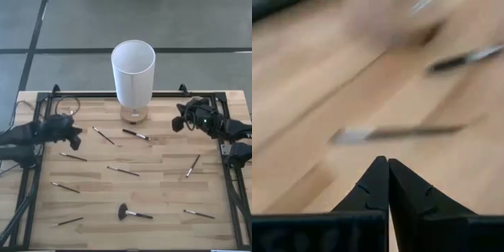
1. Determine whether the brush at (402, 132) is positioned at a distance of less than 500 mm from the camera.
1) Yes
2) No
1) Yes
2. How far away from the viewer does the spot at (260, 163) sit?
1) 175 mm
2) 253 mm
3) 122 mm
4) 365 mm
1) 175 mm
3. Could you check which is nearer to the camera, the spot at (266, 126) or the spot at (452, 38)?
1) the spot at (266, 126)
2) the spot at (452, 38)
1) the spot at (266, 126)
